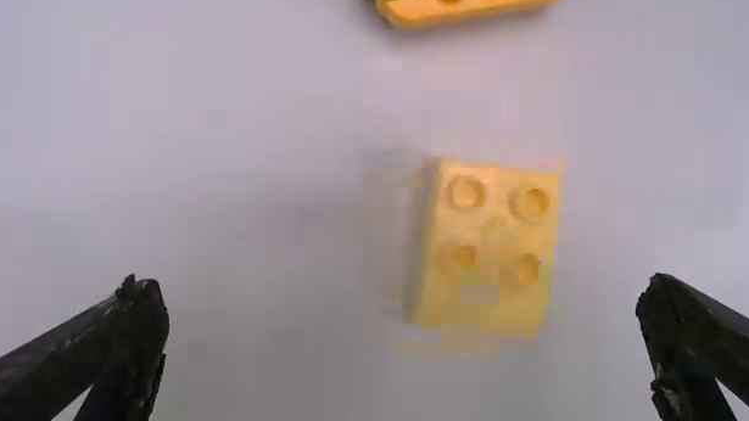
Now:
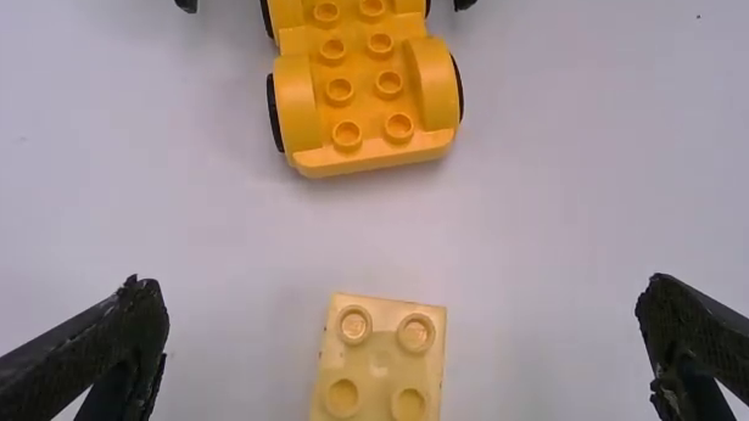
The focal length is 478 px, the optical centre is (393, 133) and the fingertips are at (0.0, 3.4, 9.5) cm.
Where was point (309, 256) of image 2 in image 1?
[402, 115]
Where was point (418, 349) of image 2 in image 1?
[533, 217]
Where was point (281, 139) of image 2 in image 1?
out of view
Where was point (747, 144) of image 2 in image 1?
out of view
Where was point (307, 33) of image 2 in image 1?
out of view
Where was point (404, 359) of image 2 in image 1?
[520, 226]
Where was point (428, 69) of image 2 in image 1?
out of view
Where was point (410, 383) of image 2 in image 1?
[526, 249]
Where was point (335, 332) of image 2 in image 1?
[447, 201]
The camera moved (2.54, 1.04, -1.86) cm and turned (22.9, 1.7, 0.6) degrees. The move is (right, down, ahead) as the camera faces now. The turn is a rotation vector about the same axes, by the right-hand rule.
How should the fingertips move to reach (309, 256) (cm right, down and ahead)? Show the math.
In image 1: (402, 115)
Lens distortion: small
With the camera's turn undone = (402, 115) rotated by (-22.9, -1.7, -0.6) degrees = (389, 314)
Parallax in x = 389 - 309 = 80 px
Pixels from centre = 389 - 393 = -4 px
Depth = (focal length * move right - pixels from centre * move ahead) / parallax = (478 * 2.54 - (-4) * (-1.86)) / 80 = (1214.12 - 7.44) / 80 = 1206.68 / 80 = 15.1 cm
Right of the camera = (x - centre x) * depth / focal length = (309 - 393) * 15.1 / 478 = -2.7 cm
Down from the camera = (y - centre y) * depth / focal length = (256 - 133) * 15.1 / 478 = 3.9 cm
Offset = (right, down, depth) - fingertips = (-2.7, 3.9, 15.1) - (0.0, 3.4, 9.5) = (-2.7, 0.5, 5.6) cm
Would the fingertips close on that exact spot? no
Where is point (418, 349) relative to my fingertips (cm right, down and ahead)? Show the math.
In image 1: (533, 217)
Lens distortion: small
With the camera's turn undone = (533, 217) rotated by (-22.9, -1.7, -0.6) degrees = (542, 438)
Parallax in x = 542 - 418 = 124 px
Pixels from centre = 542 - 393 = 149 px
Depth = (focal length * move right - pixels from centre * move ahead) / parallax = (478 * 2.54 - 149 * (-1.86)) / 124 = (1214.12 - (-277.14)) / 124 = 1491.26 / 124 = 12.0 cm
Right of the camera = (x - centre x) * depth / focal length = (418 - 393) * 12.0 / 478 = 0.6 cm
Down from the camera = (y - centre y) * depth / focal length = (349 - 133) * 12.0 / 478 = 5.4 cm
Offset = (right, down, depth) - fingertips = (0.6, 5.4, 12.0) - (0.0, 3.4, 9.5) = (0.6, 2.0, 2.5) cm
Would the fingertips close on that exact spot? no
